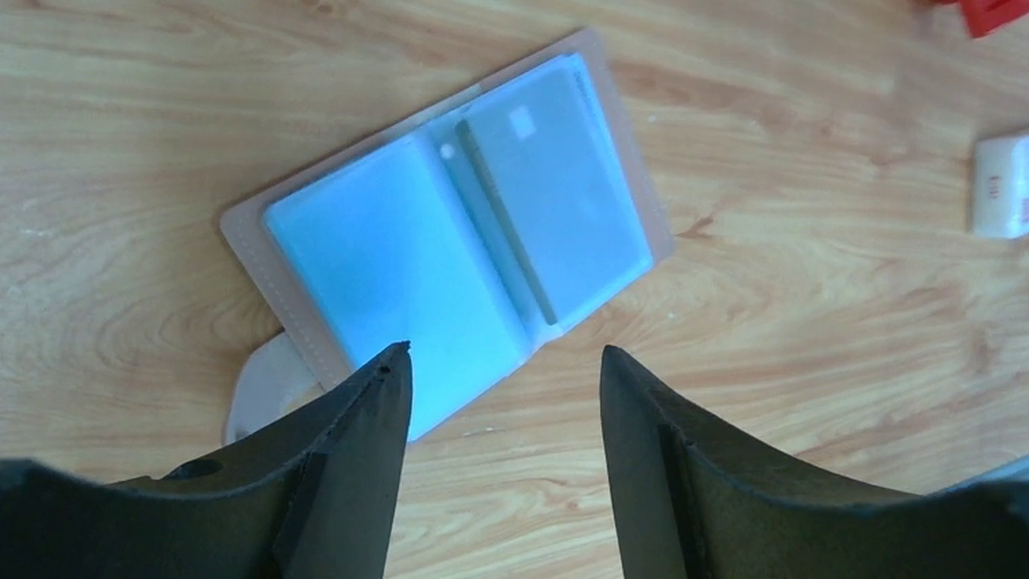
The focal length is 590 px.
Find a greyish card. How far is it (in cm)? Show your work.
Location: (562, 192)
Edges: (512, 81), (608, 286)
Size in pixels = √((608 − 512)² + (286 − 81)²) = 226 px
Physical size ≈ 8.9 cm
Distance from the camera = focal length × physical size ÷ size in pixels = 590 × 8.9 ÷ 226 = 23.2 cm
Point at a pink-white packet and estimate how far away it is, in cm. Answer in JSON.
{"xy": [1025, 179], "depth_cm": 40.6}
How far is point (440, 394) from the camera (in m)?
0.21
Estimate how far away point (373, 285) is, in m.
0.20
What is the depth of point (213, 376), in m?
0.18
